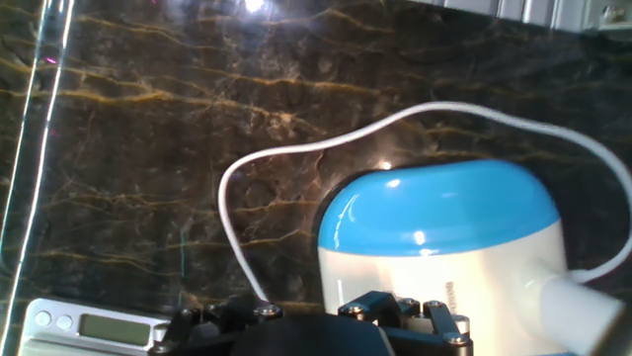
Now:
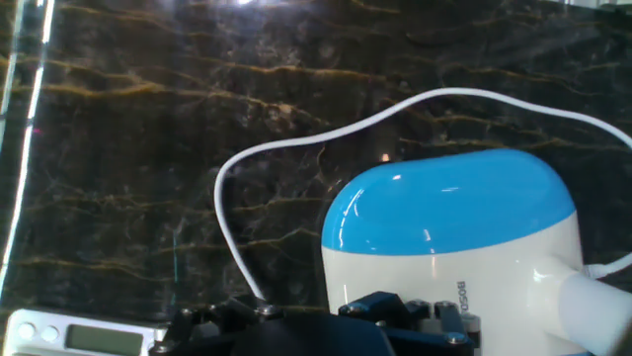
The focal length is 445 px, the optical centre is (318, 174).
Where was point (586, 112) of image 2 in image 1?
[570, 127]
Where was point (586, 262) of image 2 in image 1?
[569, 267]
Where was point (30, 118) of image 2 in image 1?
[48, 120]
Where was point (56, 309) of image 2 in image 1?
[71, 299]
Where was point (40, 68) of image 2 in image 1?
[58, 75]
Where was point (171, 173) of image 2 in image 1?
[178, 175]
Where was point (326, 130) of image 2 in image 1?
[323, 138]
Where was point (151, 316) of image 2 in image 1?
[158, 308]
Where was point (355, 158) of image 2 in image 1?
[349, 165]
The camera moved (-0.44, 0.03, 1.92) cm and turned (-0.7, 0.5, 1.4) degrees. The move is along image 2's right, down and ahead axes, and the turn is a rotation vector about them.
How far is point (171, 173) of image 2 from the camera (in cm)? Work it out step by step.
In image 1: (178, 175)
Lens distortion: small
Without the rotation = (178, 175) rotated by (0.7, -0.5, -1.4) degrees = (174, 173)
Disparity in x = 174 - 171 = 3 px, too small to triangulate
Estimated depth ≈ 26.5 cm
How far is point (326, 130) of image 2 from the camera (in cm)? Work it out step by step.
In image 1: (323, 138)
Lens distortion: small
Without the rotation = (323, 138) rotated by (0.7, -0.5, -1.4) degrees = (318, 132)
Disparity in x = 318 - 326 = -8 px, too small to triangulate
Estimated depth ≈ 27.4 cm
